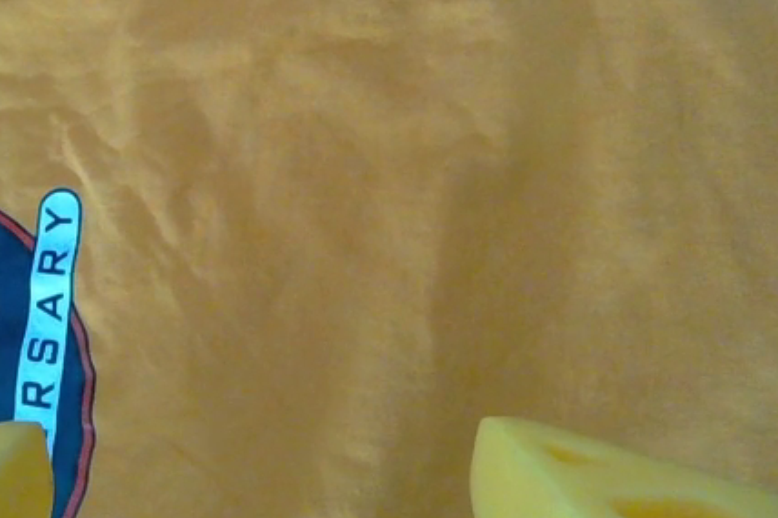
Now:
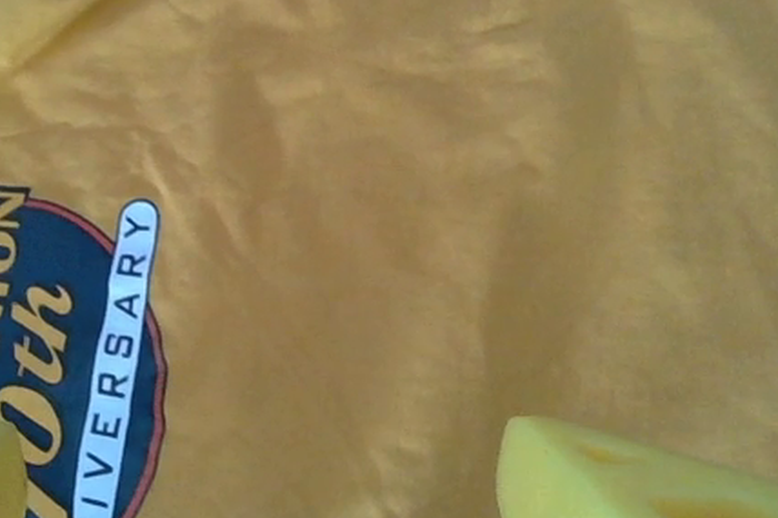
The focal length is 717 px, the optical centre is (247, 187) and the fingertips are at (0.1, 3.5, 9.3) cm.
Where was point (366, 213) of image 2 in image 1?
[303, 195]
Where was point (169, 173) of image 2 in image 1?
[90, 159]
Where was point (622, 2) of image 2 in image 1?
out of view
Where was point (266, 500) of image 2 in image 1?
[204, 516]
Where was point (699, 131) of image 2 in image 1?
[665, 92]
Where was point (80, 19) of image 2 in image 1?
out of view
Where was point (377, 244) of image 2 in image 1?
[316, 229]
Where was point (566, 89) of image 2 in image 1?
[518, 50]
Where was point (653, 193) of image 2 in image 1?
[616, 163]
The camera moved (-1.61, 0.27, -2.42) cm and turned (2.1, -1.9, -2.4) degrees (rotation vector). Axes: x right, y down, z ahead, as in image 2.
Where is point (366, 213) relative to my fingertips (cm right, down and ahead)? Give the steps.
Match in image 1: (303, 195)
Lens distortion: small
With the camera's turn undone = (303, 195) rotated by (-2.1, 1.9, 2.4) degrees = (326, 224)
Shift in x = 326 − 366 = -40 px
Pixels from centre = 326 − 247 = 79 px
Depth = (focal length × move right − pixels from centre × move ahead) ÷ shift = (717 × (-1.61) − 79 × (-2.42)) ÷ (-40) = (-1154.37 − (-191.18)) ÷ (-40) = -963.19 ÷ (-40) = 24.1 cm
Right of the camera = (x − centre x) × depth ÷ focal length = (366 − 247) × 24.1 ÷ 717 = 4.0 cm
Down from the camera = (y − centre y) × depth ÷ focal length = (213 − 187) × 24.1 ÷ 717 = 0.9 cm
From the fingertips = (right, down, depth) − fingertips = (4.0, 0.9, 24.1) − (0.1, 3.5, 9.3) = (3.9, -2.6, 14.8) cm
Between the fingers? no
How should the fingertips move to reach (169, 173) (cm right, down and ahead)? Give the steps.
Match in image 1: (90, 159)
Lens distortion: small
With the camera's turn undone = (90, 159) rotated by (-2.1, 1.9, 2.4) degrees = (116, 179)
Shift in x = 116 − 169 = -53 px
Pixels from centre = 116 − 247 = -131 px
Depth = (focal length × move right − pixels from centre × move ahead) ÷ shift = (717 × (-1.61) − (-131) × (-2.42)) ÷ (-53) = (-1154.37 − 317.02) ÷ (-53) = -1471.39 ÷ (-53) = 27.8 cm
Right of the camera = (x − centre x) × depth ÷ focal length = (169 − 247) × 27.8 ÷ 717 = -3.0 cm
Down from the camera = (y − centre y) × depth ÷ focal length = (173 − 187) × 27.8 ÷ 717 = -0.5 cm
From the fingertips = (right, down, depth) − fingertips = (-3.0, -0.5, 27.8) − (0.1, 3.5, 9.3) = (-3.1, -4.0, 18.5) cm
Between the fingers? no
